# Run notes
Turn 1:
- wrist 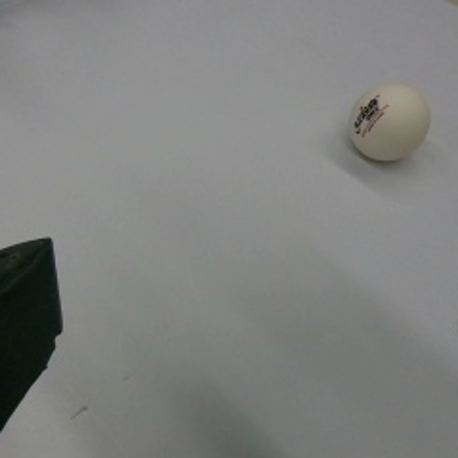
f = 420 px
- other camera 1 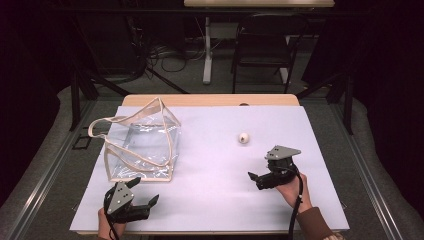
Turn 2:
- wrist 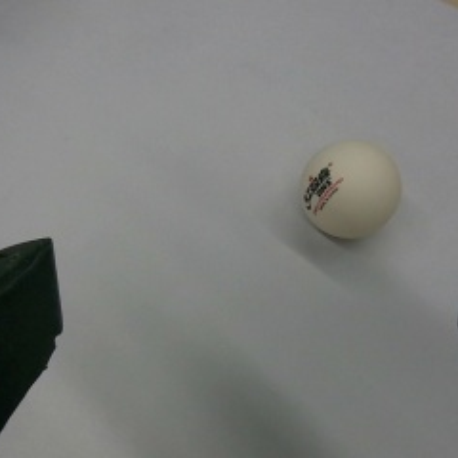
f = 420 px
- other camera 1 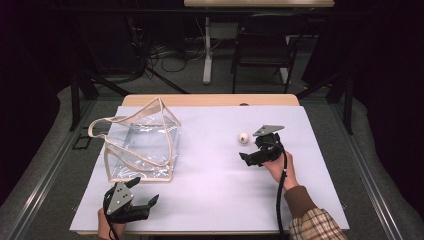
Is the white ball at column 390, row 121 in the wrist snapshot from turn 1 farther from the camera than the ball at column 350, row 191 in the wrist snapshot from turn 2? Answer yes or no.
yes
